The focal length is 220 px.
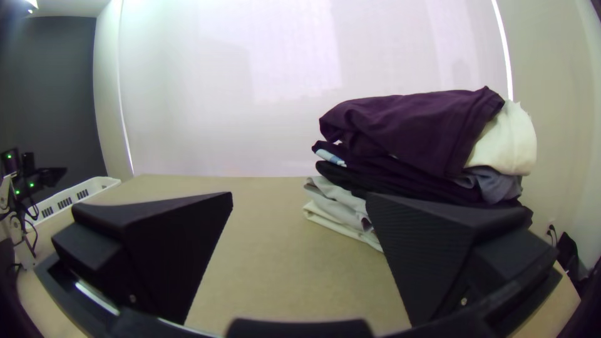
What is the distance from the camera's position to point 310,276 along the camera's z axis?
233mm

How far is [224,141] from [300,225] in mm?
538

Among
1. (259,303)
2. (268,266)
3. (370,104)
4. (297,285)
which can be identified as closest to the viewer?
(259,303)

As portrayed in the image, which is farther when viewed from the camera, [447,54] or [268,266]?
[447,54]

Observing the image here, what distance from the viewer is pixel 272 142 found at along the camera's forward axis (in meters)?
0.732

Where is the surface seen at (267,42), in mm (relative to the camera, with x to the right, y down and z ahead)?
(-112, -339, 657)

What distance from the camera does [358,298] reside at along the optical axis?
0.185 metres

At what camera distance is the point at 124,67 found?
2.912ft

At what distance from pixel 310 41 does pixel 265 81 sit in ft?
0.649

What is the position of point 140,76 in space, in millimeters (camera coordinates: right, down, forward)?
(-842, -355, 854)

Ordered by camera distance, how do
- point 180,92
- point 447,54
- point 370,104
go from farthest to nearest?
point 180,92, point 447,54, point 370,104

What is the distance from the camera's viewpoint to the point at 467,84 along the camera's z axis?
519mm

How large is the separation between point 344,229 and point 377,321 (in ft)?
0.546

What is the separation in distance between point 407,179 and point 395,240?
196mm

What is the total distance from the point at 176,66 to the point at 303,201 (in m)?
0.780

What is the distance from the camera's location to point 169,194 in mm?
532

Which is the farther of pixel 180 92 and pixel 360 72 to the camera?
pixel 180 92

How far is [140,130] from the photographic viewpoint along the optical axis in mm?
932

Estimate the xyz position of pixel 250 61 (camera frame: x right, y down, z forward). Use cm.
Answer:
(-17.3, -28.2, 68.8)

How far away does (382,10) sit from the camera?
541 millimetres

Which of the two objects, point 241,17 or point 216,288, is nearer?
point 216,288

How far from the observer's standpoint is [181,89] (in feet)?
2.594

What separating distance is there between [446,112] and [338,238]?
9.23 inches
